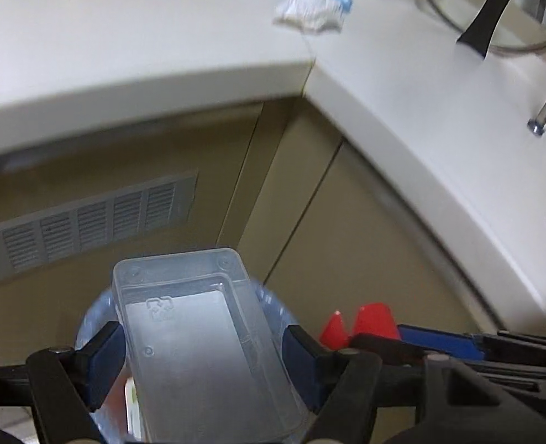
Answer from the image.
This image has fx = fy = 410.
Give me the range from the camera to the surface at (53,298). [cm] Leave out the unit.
42.5

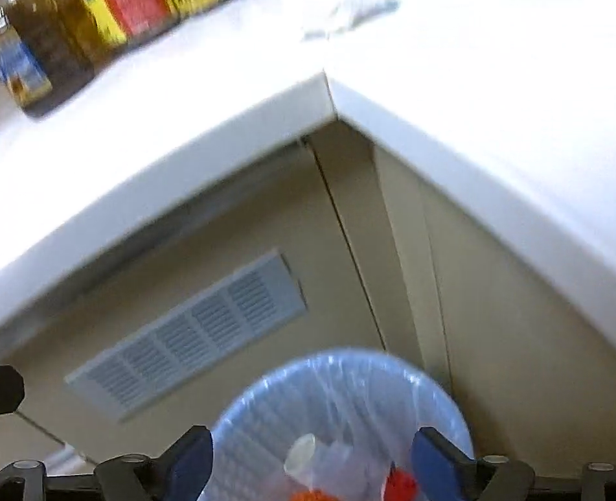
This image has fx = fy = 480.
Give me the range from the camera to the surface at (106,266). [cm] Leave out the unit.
34.9

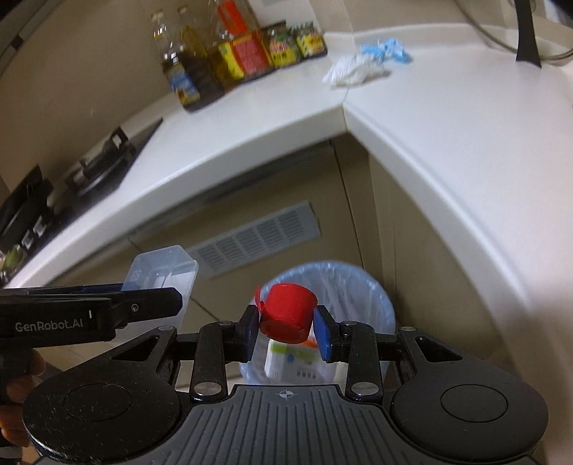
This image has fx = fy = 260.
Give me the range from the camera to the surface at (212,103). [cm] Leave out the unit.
53.3

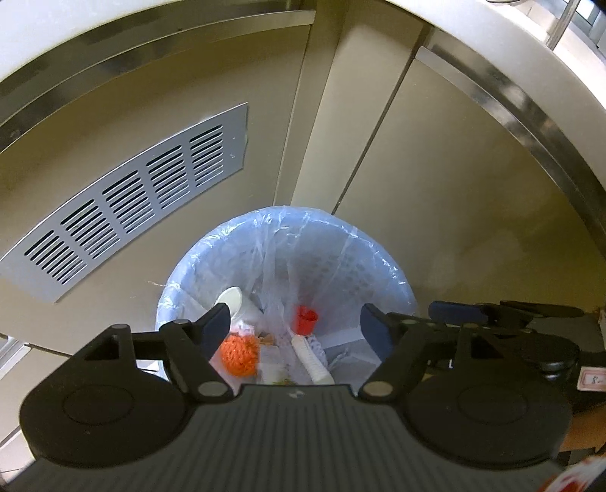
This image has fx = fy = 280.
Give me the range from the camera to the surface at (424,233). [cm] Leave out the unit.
28.3

